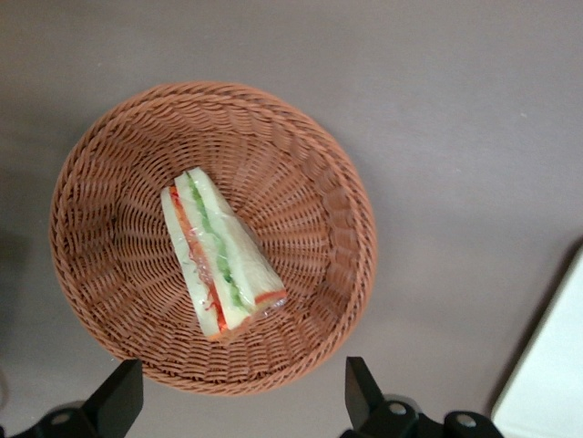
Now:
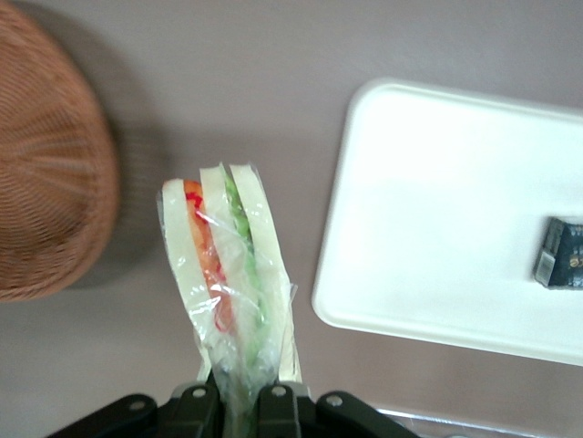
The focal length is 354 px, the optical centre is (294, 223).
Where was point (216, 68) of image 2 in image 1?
[460, 191]
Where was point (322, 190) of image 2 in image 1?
[528, 311]
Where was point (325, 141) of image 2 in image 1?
[543, 269]
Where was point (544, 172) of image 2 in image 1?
out of view
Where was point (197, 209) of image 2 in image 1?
out of view
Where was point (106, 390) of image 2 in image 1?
out of view
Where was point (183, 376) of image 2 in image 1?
out of view
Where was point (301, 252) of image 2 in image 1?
[490, 365]
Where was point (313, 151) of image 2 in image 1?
[529, 276]
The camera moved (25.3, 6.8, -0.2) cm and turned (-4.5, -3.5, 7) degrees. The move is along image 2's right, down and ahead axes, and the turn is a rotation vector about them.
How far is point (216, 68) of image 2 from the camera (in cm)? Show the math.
Match in image 1: (460, 191)
Lens distortion: small
With the camera's turn undone = (460, 191) rotated by (4.5, 3.5, -7) degrees = (482, 139)
Shift in x = 482 - 216 = 266 px
Pixels from centre = 482 - 294 = 188 px
Depth = (focal length · move right - pixels from centre · move ahead) / shift = (354 · 25.3 - 188 · (-0.2)) / 266 = (8956.2 - (-37.6)) / 266 = 8993.8 / 266 = 33.8 cm
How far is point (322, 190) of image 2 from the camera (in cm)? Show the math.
Match in image 1: (528, 311)
Lens distortion: small
With the camera's turn undone = (528, 311) rotated by (4.5, 3.5, -7) degrees = (565, 254)
Shift in x = 565 - 322 = 243 px
Pixels from centre = 565 - 294 = 271 px
Depth = (focal length · move right - pixels from centre · move ahead) / shift = (354 · 25.3 - 271 · (-0.2)) / 243 = (8956.2 - (-54.2)) / 243 = 9010.4 / 243 = 37.1 cm
